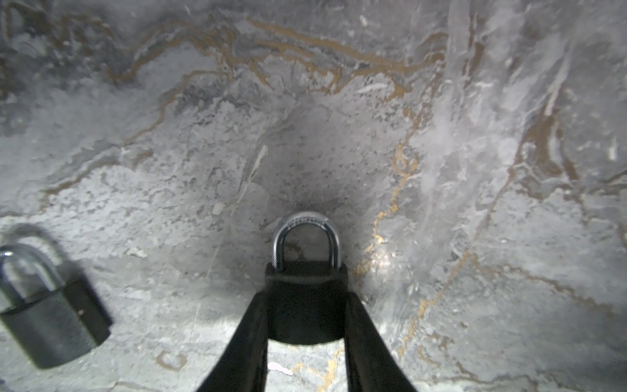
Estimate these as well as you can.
A scanner reads this picture one horizontal line at a time, beginning with the bottom line. Which of the silver shackle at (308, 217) or the dark padlock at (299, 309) does it reach first?
Answer: The dark padlock
Which has less clearance from the photo's bottom edge, the silver shackle or the dark padlock?
Answer: The dark padlock
